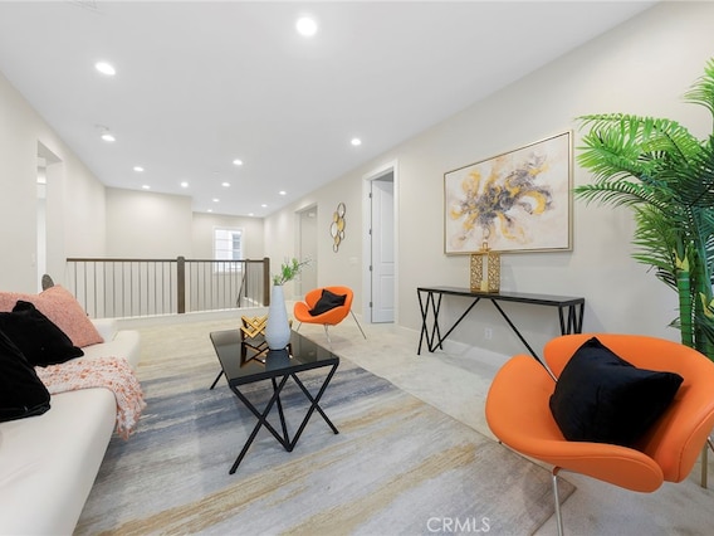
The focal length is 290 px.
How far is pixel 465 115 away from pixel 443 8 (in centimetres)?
139

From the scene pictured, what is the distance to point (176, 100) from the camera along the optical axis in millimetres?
2953

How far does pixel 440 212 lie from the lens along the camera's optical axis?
348 cm

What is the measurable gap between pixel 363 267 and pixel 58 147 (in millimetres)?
4289

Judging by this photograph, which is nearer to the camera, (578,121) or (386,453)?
(386,453)

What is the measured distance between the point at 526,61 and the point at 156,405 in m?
3.89

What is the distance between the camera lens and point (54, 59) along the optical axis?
2404mm

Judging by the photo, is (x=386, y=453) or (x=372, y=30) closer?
(x=386, y=453)

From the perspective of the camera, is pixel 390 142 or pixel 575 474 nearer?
pixel 575 474

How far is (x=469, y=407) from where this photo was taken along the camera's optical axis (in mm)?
2041

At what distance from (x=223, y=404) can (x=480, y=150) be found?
3.23 meters

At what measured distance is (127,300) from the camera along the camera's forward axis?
6.46 meters

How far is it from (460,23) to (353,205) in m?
3.28

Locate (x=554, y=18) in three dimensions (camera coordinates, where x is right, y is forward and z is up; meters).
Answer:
(1.35, 1.96, 1.70)

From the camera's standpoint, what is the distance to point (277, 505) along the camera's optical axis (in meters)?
1.25

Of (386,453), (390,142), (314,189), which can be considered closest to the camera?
(386,453)

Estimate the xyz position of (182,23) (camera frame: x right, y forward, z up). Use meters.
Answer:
(-1.18, 2.03, 1.67)

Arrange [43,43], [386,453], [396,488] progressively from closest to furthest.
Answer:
[396,488] → [386,453] → [43,43]

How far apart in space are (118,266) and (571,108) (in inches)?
310

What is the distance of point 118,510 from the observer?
123 centimetres

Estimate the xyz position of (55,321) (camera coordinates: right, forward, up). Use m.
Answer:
(-2.01, 2.00, -0.36)

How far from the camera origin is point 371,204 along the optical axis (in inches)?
188

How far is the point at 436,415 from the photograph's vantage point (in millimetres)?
1922
